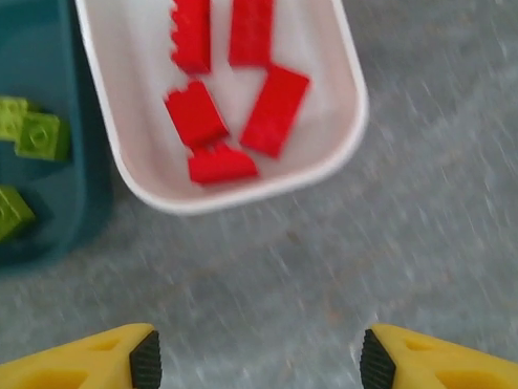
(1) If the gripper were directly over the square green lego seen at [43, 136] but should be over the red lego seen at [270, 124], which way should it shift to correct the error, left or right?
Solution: right
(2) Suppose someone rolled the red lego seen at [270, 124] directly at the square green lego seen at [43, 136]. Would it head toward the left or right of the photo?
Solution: left
